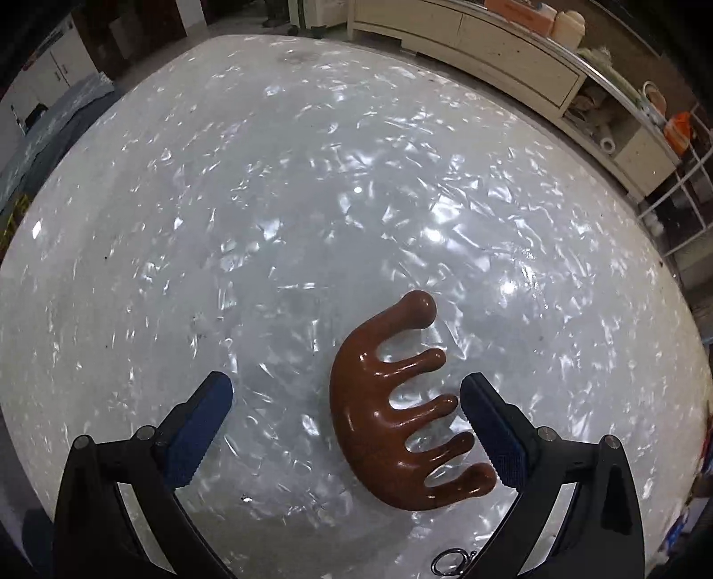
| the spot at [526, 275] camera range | 0.14 m |
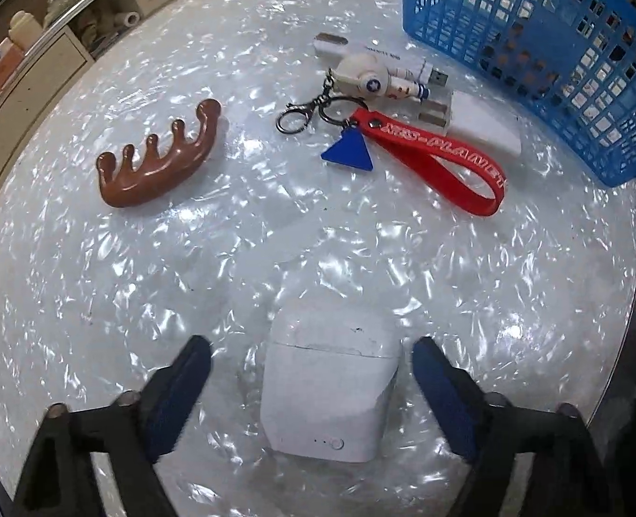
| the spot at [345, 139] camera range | 0.15 m |
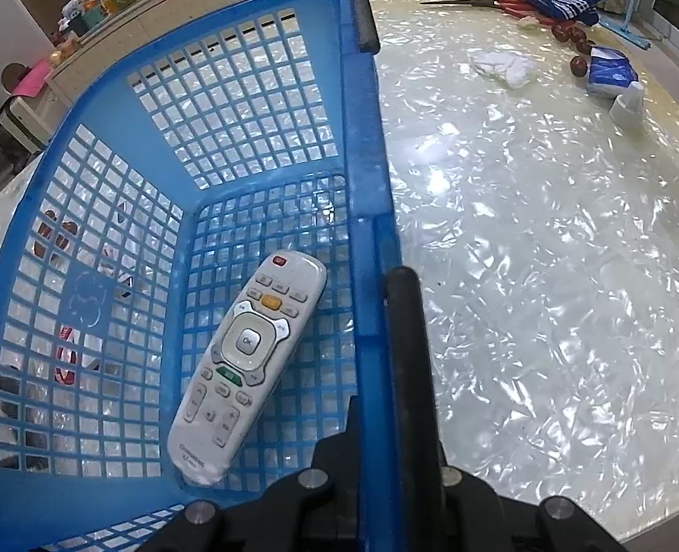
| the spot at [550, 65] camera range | 0.28 m |
